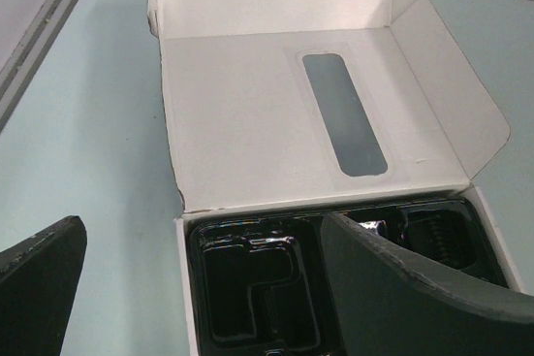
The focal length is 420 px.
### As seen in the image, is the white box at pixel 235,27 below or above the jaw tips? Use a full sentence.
The white box at pixel 235,27 appears above the jaw tips in the image.

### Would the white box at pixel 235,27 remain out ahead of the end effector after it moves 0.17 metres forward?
yes

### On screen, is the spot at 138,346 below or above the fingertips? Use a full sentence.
The spot at 138,346 appears below the fingertips in the shot.

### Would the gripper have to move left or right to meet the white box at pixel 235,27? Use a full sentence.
Relative to the end effector, the white box at pixel 235,27 falls on the right.

